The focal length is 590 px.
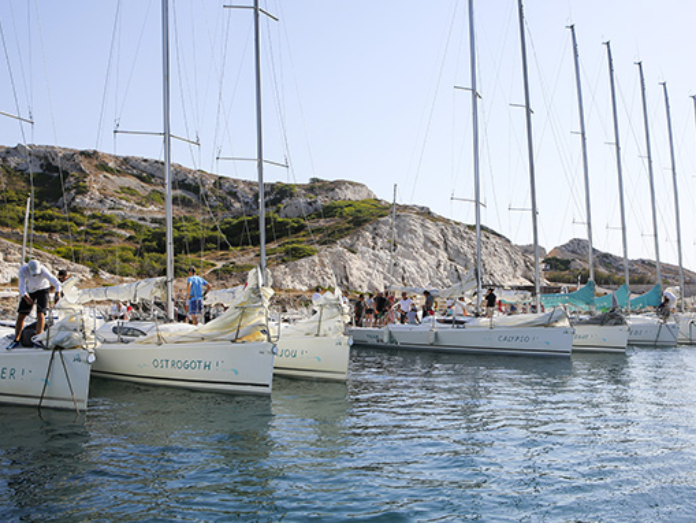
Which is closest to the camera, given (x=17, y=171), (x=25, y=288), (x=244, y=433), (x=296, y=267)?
(x=244, y=433)

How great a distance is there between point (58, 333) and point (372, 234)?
46.5 metres

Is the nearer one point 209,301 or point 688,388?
point 688,388

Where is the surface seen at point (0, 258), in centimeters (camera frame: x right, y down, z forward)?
(-2342, -23, 4031)

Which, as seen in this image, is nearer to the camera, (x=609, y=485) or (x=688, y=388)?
(x=609, y=485)

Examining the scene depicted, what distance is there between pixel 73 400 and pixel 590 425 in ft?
30.0

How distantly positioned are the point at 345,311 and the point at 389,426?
19.3ft

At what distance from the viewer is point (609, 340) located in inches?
858

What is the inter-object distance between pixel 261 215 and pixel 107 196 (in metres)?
64.6

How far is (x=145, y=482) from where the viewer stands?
23.0 feet

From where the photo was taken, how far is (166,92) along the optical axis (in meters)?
17.7

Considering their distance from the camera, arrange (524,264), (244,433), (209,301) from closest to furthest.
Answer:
(244,433), (209,301), (524,264)

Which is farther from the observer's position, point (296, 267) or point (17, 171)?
point (17, 171)

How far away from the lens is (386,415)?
10845 mm

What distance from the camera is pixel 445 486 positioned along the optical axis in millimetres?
6790

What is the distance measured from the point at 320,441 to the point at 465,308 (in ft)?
58.0

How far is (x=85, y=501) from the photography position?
21.0ft

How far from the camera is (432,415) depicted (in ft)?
35.4

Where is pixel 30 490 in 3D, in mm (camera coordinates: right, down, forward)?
(-3589, 2595, 6746)

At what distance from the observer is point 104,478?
7.17 m

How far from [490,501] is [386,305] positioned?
1984 cm

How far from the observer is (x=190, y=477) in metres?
7.21

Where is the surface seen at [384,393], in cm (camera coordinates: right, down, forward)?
(85, 301, 1335)
